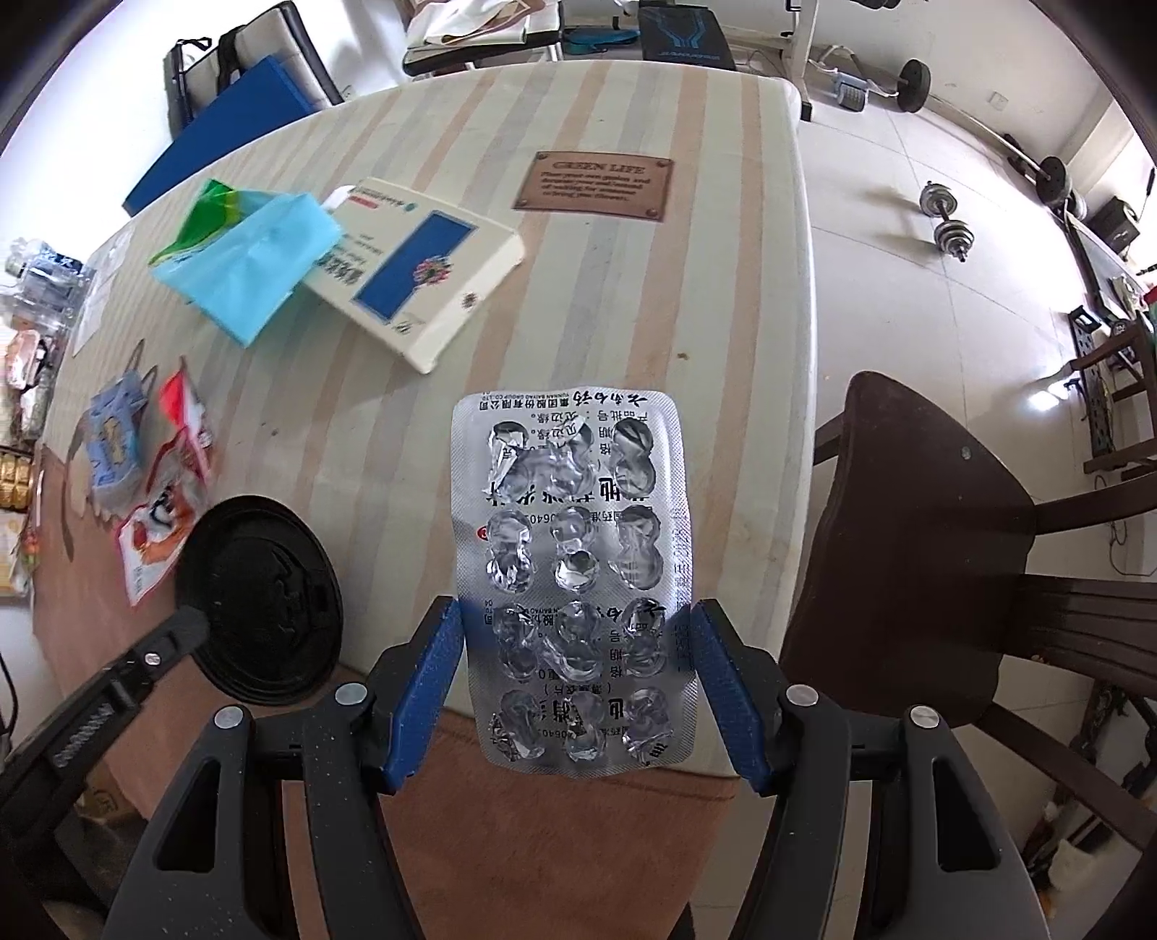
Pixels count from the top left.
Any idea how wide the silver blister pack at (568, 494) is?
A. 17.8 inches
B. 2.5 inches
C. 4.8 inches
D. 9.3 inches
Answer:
B
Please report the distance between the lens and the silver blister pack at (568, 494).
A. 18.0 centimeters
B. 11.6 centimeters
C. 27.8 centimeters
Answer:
B
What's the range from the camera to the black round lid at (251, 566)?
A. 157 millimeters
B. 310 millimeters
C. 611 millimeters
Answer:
A
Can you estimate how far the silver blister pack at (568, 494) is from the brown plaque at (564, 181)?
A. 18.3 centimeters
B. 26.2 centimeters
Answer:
A
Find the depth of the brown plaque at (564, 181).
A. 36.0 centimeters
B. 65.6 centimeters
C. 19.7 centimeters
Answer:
C
